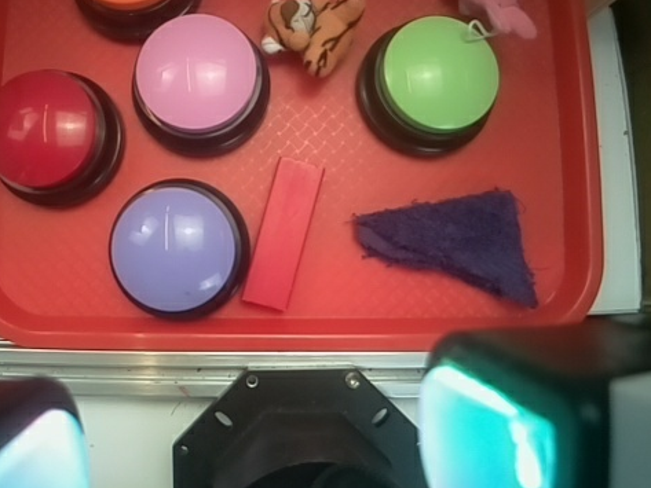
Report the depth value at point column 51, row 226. 277 mm.
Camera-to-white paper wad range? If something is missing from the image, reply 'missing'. missing
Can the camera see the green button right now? Yes.
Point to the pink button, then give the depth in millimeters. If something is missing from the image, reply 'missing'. column 201, row 74, 262 mm
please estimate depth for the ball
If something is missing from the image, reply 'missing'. missing
